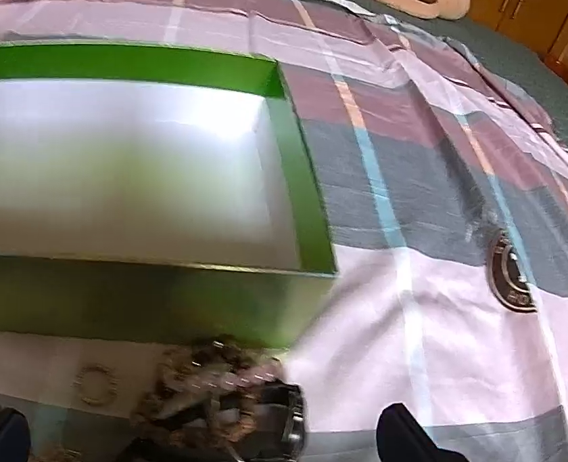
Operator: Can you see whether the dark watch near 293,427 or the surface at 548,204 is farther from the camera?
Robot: The surface at 548,204
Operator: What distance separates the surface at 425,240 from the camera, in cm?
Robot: 33.0 cm
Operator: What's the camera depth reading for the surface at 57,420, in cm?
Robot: 16.5 cm
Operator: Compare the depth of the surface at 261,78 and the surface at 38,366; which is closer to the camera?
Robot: The surface at 38,366
